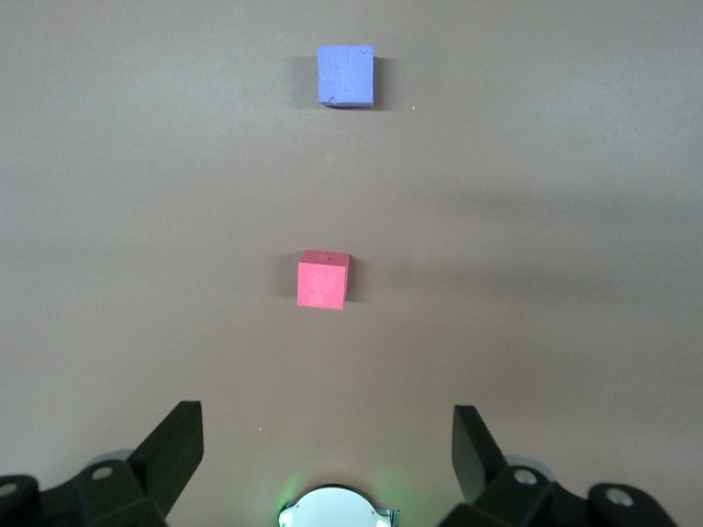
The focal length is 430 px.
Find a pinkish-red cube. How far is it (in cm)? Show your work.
Pixel: (323, 271)
Edge pixels: (319, 306), (325, 252)
Size in the image = sqrt((325 - 319)**2 + (306 - 252)**2) = 54 px
Real size ~ 7.4 cm
Distance from the camera = focal length * real size / size in the image = 430 * 7.4 / 54 = 58.9 cm
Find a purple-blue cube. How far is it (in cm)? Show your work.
Pixel: (345, 66)
Edge pixels: (319, 76), (372, 76)
Size in the image = 372 - 319 = 53 px
Real size ~ 6.0 cm
Distance from the camera = focal length * real size / size in the image = 430 * 6.0 / 53 = 48.7 cm
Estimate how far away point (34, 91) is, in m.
0.547
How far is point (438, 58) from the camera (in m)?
0.512
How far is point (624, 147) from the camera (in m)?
0.530
